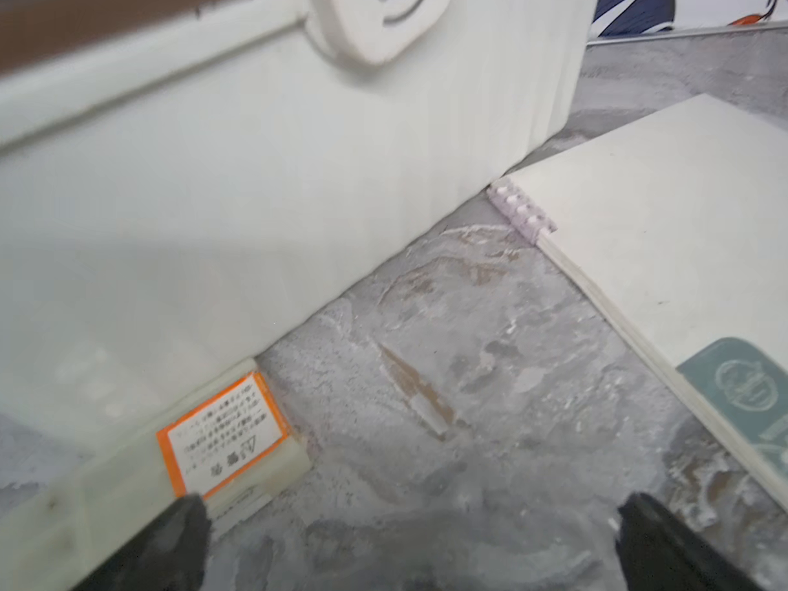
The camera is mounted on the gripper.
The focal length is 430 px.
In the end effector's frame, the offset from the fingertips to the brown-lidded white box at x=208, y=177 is 60 mm left, 55 mm up and 60 mm forward.
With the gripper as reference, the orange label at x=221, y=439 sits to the left.
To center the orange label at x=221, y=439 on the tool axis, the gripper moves 72 mm left and 34 mm down.
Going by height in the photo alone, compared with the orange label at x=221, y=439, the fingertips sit lower.
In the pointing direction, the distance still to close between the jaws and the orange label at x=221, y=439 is 55 mm.
